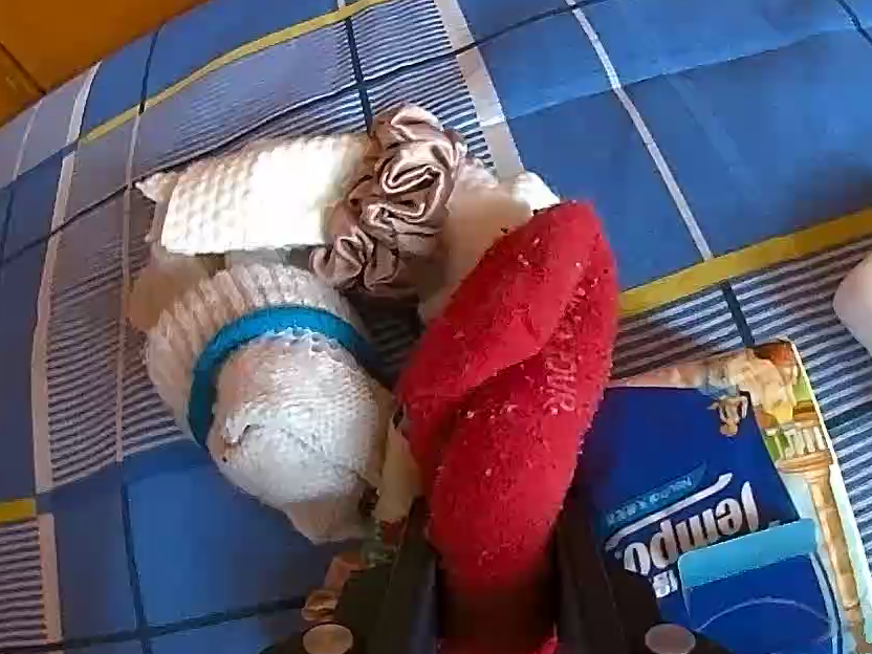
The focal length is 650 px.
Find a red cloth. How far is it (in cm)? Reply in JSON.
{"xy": [506, 376], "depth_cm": 10.4}
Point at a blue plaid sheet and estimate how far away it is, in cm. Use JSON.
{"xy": [762, 50], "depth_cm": 18.1}
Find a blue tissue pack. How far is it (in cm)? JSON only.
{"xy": [710, 476], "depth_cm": 11.2}
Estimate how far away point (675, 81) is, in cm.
18.1
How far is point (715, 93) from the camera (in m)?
0.177
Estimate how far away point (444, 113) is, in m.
0.192
